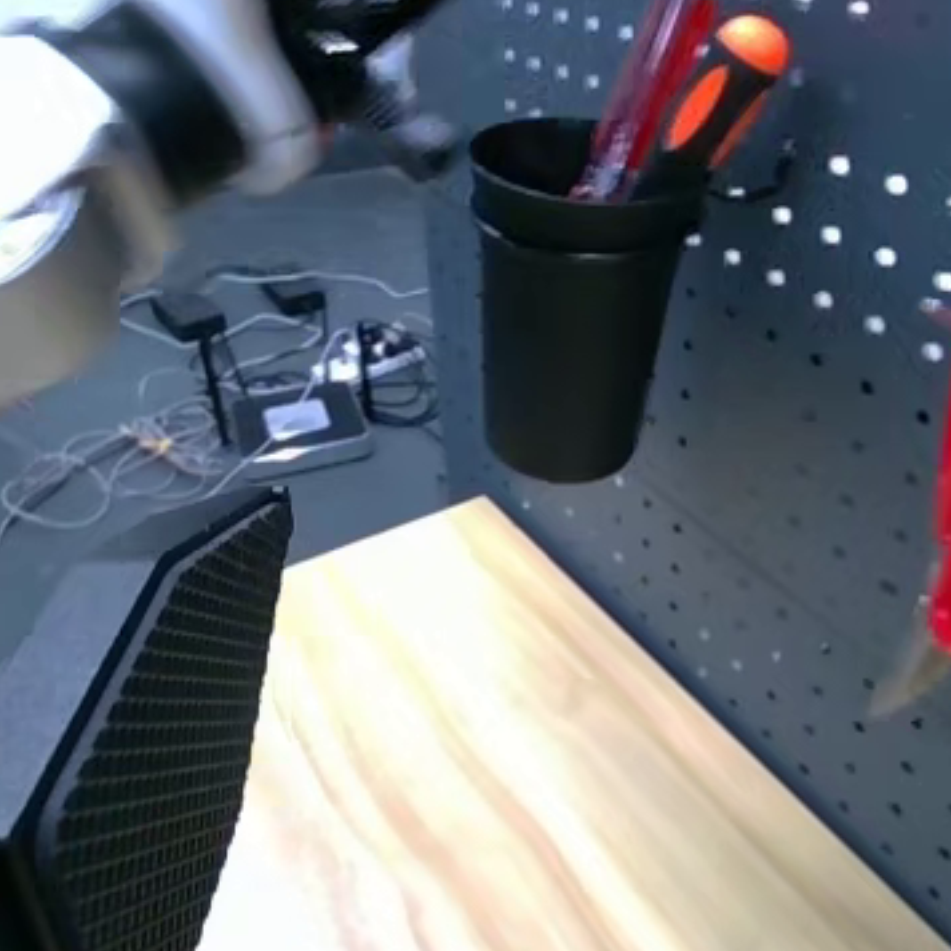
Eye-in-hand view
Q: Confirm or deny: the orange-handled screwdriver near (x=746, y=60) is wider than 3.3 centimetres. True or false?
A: false
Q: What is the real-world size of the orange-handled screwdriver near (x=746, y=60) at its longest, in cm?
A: 5.7 centimetres
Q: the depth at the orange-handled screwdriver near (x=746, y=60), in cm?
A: 30.8 centimetres
